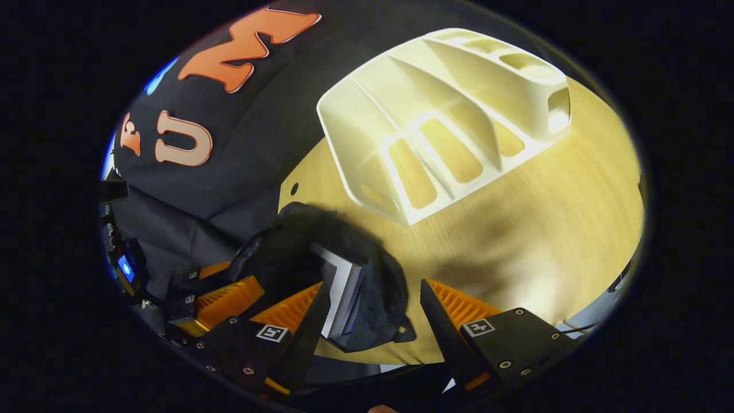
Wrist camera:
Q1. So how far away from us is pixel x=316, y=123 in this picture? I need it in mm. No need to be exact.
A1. ~548 mm.

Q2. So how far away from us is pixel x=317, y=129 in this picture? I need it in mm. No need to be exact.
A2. ~577 mm.

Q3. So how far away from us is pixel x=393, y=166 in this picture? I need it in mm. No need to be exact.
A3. ~340 mm.

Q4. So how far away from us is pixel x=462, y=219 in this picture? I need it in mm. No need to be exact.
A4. ~219 mm.

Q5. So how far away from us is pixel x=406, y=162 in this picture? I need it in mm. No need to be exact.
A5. ~321 mm.

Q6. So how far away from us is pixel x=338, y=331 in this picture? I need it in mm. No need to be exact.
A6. ~219 mm.

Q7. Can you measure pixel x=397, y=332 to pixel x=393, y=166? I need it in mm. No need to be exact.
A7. ~327 mm.

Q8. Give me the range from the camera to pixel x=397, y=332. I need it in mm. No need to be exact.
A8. ~213 mm.

